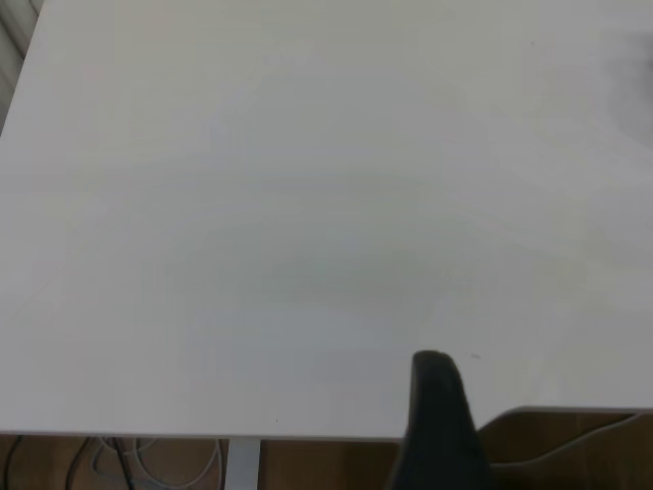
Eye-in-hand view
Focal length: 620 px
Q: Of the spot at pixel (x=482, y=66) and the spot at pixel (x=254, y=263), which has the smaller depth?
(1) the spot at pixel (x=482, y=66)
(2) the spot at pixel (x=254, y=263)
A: 2
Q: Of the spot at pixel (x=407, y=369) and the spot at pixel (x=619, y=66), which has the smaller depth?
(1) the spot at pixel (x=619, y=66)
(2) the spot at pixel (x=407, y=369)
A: 2
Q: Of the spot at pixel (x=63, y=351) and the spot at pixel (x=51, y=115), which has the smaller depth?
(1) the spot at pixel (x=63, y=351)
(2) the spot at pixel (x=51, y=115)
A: 1
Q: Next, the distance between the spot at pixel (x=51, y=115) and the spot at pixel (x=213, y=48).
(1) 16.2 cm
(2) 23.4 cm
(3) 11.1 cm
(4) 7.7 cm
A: 1
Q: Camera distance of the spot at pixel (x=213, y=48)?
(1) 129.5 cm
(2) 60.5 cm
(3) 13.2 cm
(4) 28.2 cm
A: 2
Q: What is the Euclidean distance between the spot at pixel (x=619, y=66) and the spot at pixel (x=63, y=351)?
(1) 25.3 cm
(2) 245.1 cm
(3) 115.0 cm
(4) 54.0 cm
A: 4
